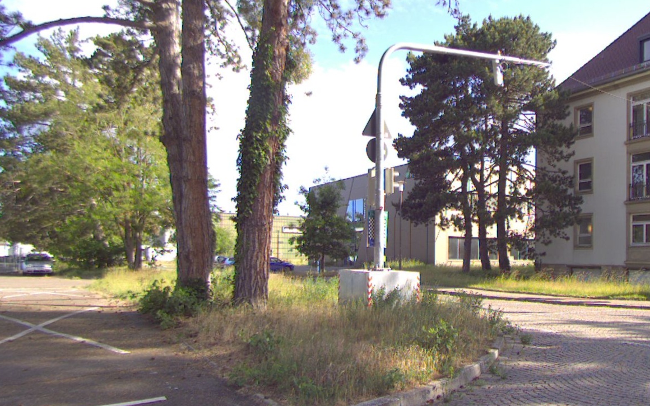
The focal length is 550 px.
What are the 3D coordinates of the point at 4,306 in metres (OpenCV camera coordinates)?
(-7.01, 2.21, 12.85)

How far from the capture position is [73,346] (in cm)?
816

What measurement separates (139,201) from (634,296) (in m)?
30.6

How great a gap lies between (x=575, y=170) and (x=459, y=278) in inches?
589

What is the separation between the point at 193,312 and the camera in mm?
10379

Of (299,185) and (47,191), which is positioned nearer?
(299,185)

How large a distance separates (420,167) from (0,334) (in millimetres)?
28246

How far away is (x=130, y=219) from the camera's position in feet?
133

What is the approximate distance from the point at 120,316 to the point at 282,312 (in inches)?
144

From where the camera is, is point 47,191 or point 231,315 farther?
point 47,191

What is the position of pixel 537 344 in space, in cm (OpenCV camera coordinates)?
(360, 230, 892)

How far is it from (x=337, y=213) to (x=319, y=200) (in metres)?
2.15

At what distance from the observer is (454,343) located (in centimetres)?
768

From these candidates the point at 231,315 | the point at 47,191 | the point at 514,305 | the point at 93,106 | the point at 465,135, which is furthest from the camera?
the point at 47,191

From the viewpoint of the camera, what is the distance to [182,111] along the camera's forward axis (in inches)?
441

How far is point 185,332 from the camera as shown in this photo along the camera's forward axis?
8.89 m

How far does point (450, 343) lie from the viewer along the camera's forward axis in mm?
7721

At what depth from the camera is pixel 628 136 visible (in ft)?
104

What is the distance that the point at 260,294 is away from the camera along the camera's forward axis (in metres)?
11.0

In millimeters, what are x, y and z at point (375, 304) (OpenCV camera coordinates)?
(1005, 1904, 10656)

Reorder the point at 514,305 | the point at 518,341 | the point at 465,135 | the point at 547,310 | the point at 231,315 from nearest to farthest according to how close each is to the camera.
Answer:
the point at 518,341, the point at 231,315, the point at 547,310, the point at 514,305, the point at 465,135

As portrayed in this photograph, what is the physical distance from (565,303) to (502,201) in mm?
15639

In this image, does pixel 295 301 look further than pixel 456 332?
Yes
